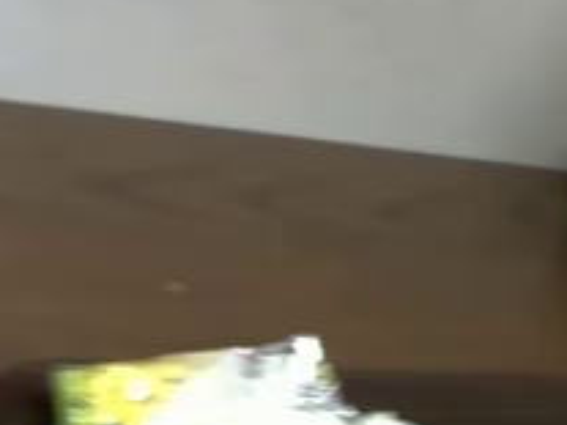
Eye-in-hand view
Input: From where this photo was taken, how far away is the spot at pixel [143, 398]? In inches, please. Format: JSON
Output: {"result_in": 13.7}
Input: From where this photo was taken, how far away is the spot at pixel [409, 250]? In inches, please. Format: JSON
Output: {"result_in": 23.4}
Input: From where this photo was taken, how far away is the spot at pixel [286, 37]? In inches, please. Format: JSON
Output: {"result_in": 26.0}
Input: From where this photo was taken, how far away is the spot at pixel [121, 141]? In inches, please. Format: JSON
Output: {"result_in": 24.2}
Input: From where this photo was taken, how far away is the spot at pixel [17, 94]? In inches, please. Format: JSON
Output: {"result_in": 24.4}
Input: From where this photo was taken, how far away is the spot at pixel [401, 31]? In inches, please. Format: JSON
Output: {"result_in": 27.2}
